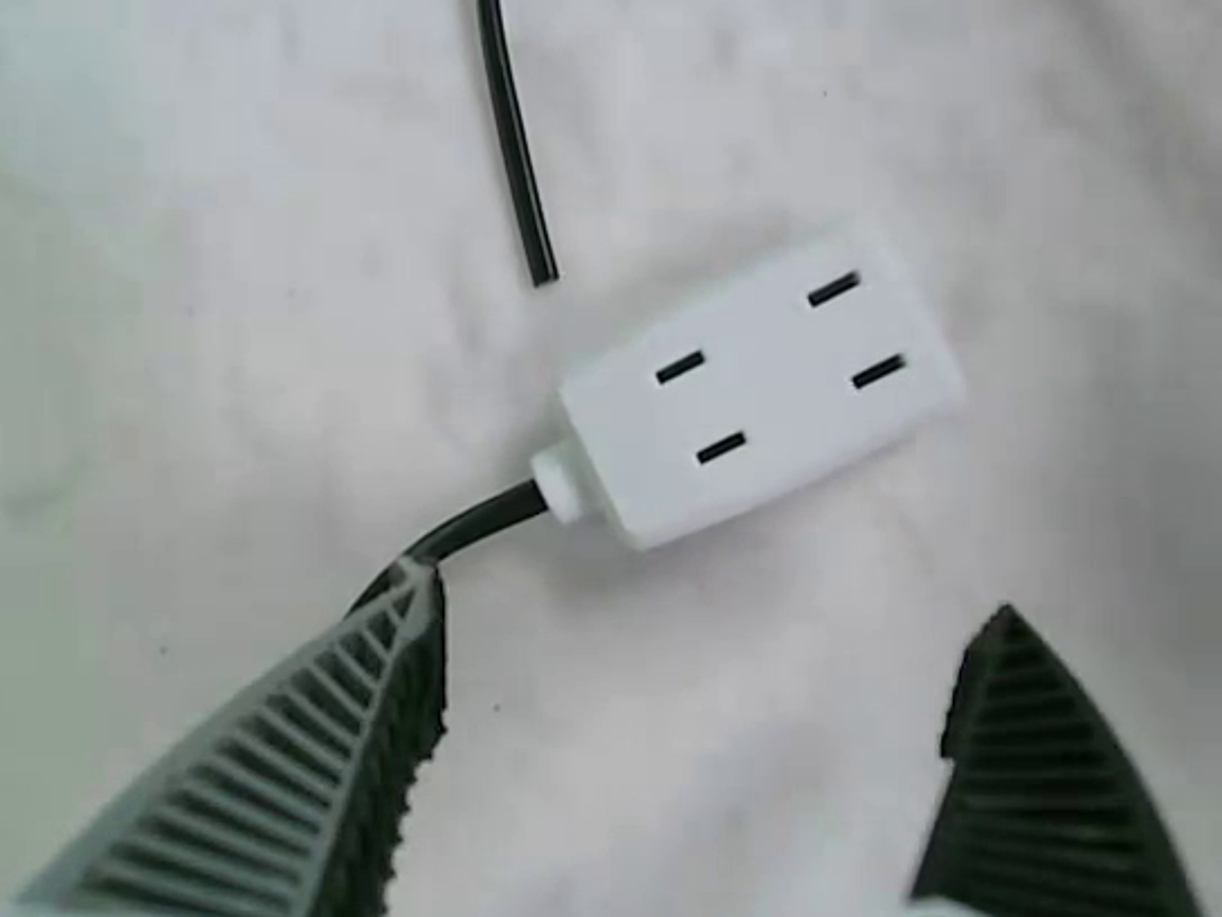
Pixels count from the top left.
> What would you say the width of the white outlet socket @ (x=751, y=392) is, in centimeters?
2.8 centimeters
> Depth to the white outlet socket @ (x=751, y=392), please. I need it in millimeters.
128 millimeters
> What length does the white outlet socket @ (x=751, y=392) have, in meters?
0.056 meters
